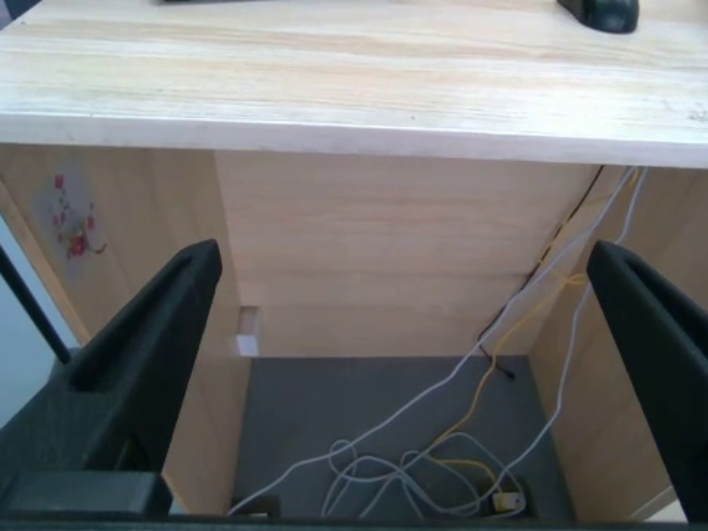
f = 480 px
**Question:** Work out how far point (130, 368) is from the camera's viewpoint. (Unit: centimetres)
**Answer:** About 8.9 centimetres

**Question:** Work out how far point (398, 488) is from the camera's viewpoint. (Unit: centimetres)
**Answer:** About 105.9 centimetres

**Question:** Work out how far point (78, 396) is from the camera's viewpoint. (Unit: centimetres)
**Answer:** About 8.2 centimetres

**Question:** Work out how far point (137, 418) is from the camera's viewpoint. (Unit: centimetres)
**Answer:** About 8.7 centimetres

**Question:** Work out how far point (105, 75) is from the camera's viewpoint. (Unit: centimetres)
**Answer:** About 27.5 centimetres

